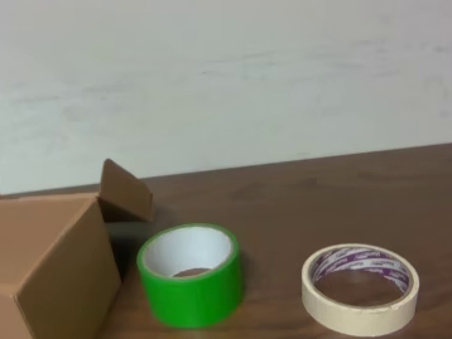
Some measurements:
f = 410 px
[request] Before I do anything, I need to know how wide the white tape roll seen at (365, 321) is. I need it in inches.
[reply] 3.3 in.
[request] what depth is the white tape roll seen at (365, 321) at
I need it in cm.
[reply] 30.1 cm.
